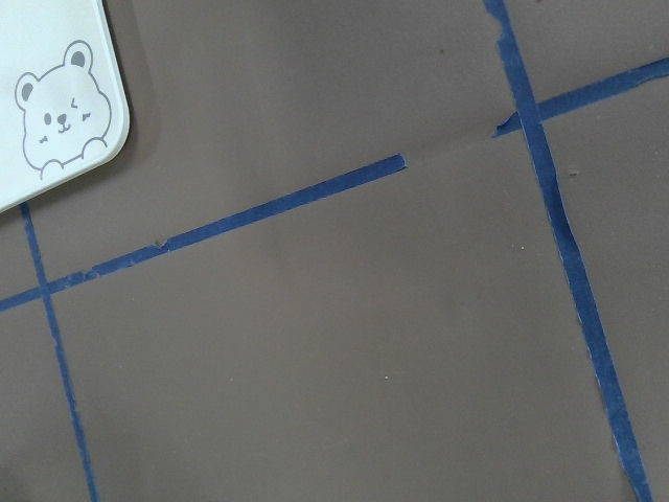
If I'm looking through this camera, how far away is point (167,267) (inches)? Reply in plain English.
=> The depth of point (167,267) is 14.1 inches.
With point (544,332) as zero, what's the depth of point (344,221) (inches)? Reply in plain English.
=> Along the depth axis, point (344,221) lies beyond point (544,332) by 1.6 inches.
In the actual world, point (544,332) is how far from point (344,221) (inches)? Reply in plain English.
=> As the crow flies, point (544,332) to point (344,221) is 5.2 inches.
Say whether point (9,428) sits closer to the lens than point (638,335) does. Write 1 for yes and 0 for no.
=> 0
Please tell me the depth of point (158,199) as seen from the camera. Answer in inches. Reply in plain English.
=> Point (158,199) has a depth from the camera of 14.1 inches.
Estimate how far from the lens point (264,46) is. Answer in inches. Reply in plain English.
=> Seen from the camera, point (264,46) lies at a depth of 12.6 inches.
